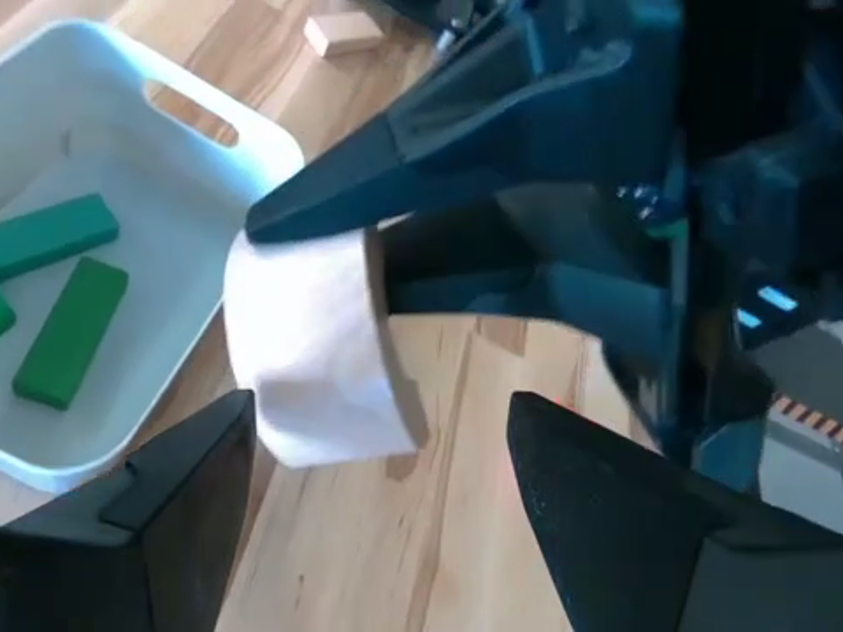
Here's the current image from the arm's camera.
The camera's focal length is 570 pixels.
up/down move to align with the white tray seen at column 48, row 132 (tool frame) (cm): up by 4.7
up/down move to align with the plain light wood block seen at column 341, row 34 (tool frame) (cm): up by 11.8
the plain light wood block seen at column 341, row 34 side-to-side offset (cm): left by 1.0
